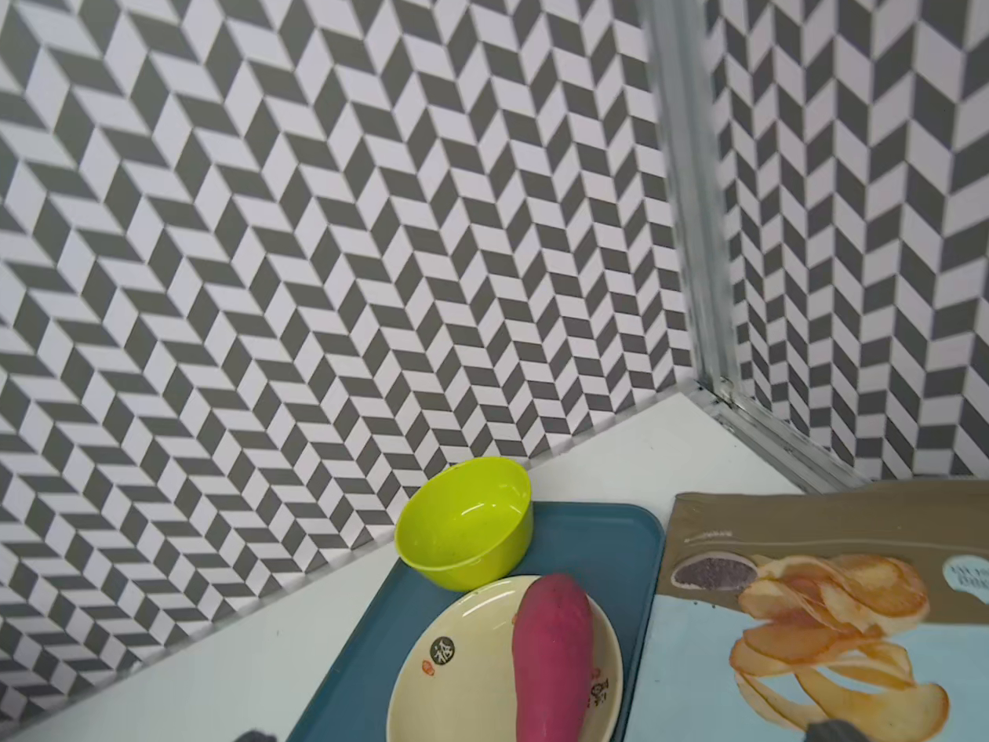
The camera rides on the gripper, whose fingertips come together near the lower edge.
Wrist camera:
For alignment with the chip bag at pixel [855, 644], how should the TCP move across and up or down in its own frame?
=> right by 0.183 metres / down by 0.116 metres
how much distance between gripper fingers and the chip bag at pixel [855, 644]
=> 0.253 metres
